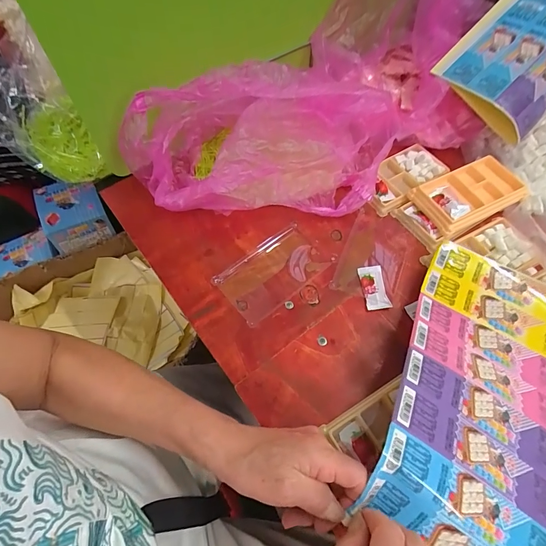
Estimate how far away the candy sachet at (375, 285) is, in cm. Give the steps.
Opposite edges: (369, 266), (380, 309)
Real size: about 5.4 cm
Apparent size = sqrt((380 - 369)^2 + (309 - 266)^2) = 44 px
Focal length: about 340 px
Depth = focal length * real size / apparent size = 340 * 5.4 / 44 = 41.7 cm
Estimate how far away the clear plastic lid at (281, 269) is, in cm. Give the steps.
Opposite edges: (245, 320), (334, 256)
Real size: about 13.8 cm
Apparent size = sqrt((334 - 245)^2 + (320 - 256)^2) = 110 px
Depth = focal length * real size / apparent size = 340 * 13.8 / 110 = 42.7 cm
